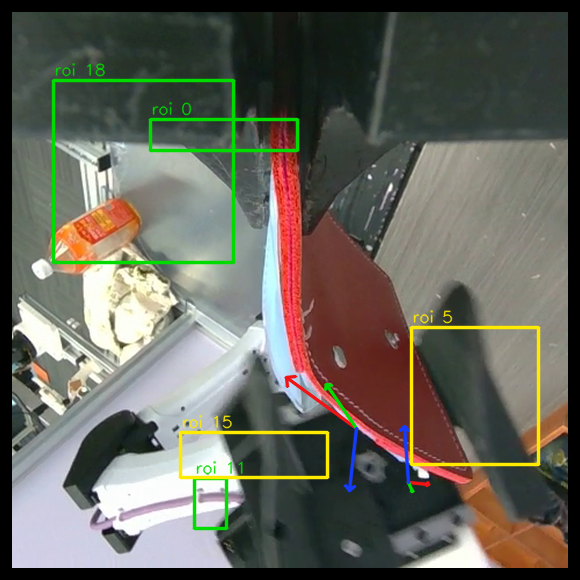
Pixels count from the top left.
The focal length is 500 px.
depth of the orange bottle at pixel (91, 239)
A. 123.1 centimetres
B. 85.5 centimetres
B. 85.5 centimetres
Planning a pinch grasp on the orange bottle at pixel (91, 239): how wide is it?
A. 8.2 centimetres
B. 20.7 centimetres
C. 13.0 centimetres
A. 8.2 centimetres
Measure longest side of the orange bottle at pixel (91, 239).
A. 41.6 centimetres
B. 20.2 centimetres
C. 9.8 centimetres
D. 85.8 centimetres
B. 20.2 centimetres
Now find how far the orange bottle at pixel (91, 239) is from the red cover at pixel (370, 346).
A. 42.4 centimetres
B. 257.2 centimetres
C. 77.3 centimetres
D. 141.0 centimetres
C. 77.3 centimetres
